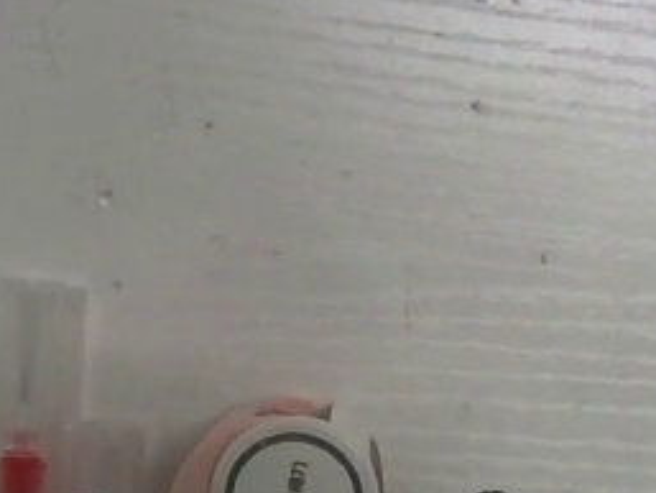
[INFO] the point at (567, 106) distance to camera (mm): 174
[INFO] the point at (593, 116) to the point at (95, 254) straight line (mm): 87
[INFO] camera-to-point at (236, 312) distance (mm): 174
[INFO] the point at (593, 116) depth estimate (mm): 174
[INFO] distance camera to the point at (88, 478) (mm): 173
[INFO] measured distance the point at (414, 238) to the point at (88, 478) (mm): 71
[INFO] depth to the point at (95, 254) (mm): 174
